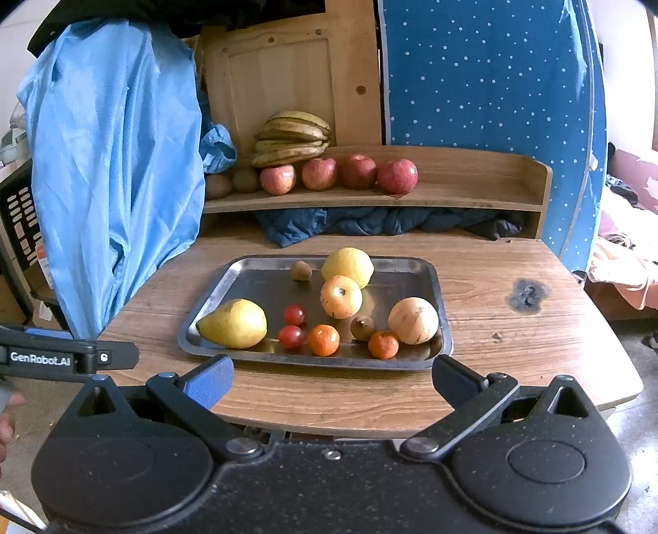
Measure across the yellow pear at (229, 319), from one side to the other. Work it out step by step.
Actual size ≈ 5.0 cm
Edges: (222, 304), (243, 348)
Size in the image = √((243 - 222)² + (348 - 304)²) = 49 px
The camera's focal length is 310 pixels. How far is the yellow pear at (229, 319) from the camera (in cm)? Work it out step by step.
Distance from the camera = focal length × actual size / size in the image = 310 × 5.0 / 49 = 31.6 cm
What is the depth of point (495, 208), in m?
0.46
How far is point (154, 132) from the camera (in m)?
0.39
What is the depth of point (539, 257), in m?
0.42
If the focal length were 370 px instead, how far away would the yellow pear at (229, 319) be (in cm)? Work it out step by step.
Distance from the camera = focal length × actual size / size in the image = 370 × 5.0 / 49 = 37.8 cm
